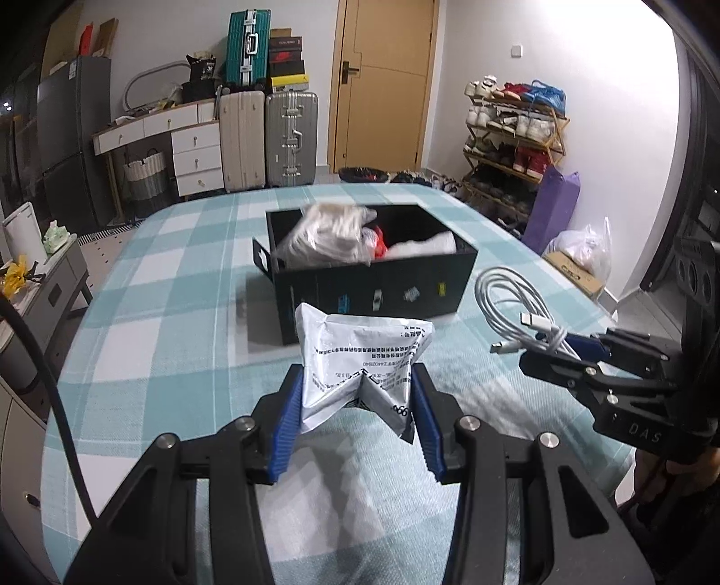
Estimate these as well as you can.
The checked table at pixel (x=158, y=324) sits 22.4 cm from the camera.
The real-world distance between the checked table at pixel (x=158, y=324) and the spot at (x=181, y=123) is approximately 180.3 cm.
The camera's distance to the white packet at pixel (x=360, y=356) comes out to 12.8 cm.
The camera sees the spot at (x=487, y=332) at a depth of 25.6 cm.
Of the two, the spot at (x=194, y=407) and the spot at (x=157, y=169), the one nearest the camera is the spot at (x=194, y=407).
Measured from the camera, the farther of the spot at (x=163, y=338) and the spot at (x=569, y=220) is the spot at (x=569, y=220).
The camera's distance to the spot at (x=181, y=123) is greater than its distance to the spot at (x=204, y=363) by 104.0 cm.
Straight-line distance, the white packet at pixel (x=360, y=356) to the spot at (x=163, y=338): 20.3 cm.
